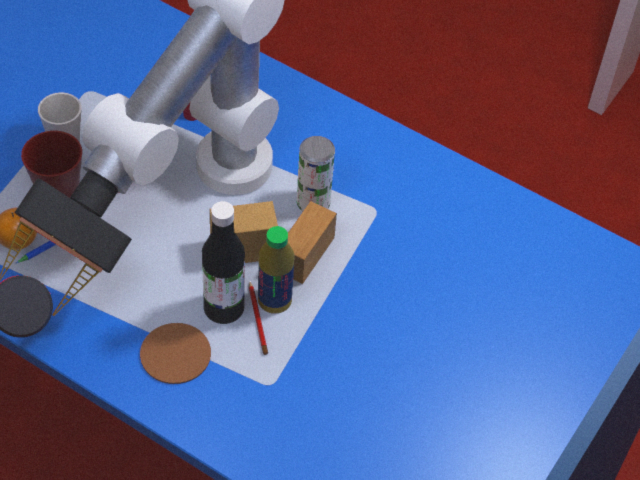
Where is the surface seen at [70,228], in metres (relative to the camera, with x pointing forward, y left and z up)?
(1.878, 0.344, 0.016)

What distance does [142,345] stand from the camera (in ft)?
6.419

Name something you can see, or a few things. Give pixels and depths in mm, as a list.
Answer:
- block (311,238): 2013 mm
- can (24,306): 1863 mm

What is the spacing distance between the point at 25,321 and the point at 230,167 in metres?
0.430

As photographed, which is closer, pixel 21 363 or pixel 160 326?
pixel 160 326

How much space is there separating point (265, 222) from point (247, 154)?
5.79 inches

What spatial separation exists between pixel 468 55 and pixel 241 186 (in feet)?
4.719

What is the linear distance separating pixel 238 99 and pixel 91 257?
32.3 cm

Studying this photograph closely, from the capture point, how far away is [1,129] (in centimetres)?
219.5

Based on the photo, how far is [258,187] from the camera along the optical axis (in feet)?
7.022

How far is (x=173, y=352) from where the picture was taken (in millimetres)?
1952

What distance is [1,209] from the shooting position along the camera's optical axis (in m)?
2.097

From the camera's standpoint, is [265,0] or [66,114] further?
[66,114]

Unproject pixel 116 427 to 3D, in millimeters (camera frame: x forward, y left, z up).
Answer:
(2734, 409, -377)

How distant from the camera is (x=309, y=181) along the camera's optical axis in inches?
80.78

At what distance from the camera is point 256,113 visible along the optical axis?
201.6cm

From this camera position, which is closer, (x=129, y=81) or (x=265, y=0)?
(x=265, y=0)

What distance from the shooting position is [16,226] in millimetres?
2010
